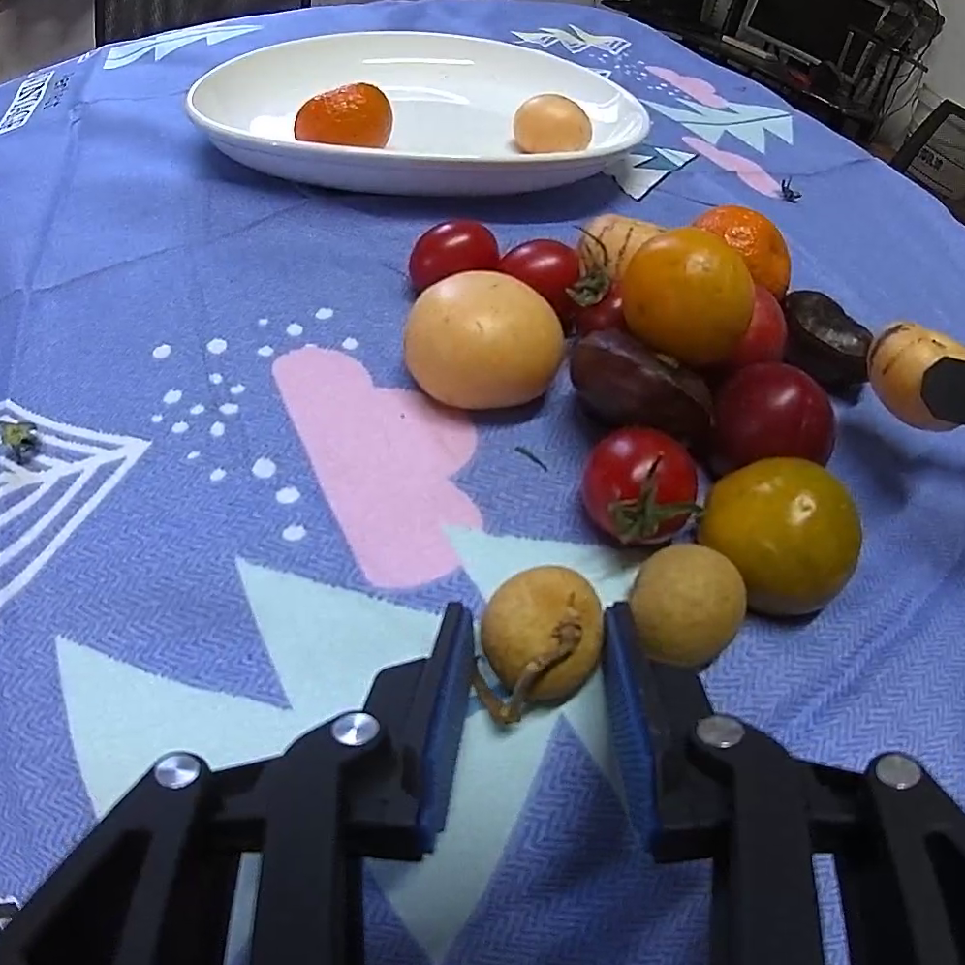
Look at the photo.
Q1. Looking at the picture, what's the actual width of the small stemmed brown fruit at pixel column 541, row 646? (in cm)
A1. 2.5 centimeters.

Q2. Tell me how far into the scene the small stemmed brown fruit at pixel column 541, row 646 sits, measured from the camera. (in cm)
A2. 10.8 centimeters.

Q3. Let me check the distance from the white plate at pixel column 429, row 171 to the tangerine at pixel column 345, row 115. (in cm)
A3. 5.6 centimeters.

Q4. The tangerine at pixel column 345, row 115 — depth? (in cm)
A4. 21.4 centimeters.

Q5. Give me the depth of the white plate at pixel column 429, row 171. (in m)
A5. 0.206 meters.

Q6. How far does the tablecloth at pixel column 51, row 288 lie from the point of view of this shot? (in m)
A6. 0.169 meters.

